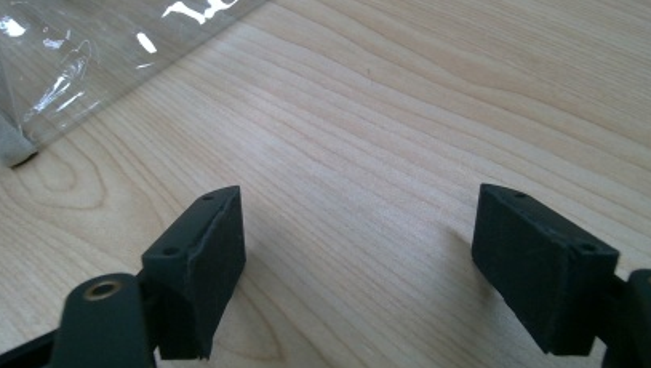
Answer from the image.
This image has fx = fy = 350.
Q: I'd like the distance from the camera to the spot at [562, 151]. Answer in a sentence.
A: The depth is 124 millimetres.
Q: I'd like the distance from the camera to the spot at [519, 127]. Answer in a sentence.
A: The depth is 130 millimetres.
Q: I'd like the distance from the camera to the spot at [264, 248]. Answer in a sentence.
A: The depth is 109 millimetres.
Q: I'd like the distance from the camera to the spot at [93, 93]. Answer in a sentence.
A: The depth is 142 millimetres.
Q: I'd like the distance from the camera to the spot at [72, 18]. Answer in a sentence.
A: The depth is 165 millimetres.
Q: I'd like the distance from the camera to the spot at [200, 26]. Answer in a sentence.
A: The depth is 162 millimetres.
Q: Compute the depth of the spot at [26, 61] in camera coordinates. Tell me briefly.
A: Roughly 151 millimetres.
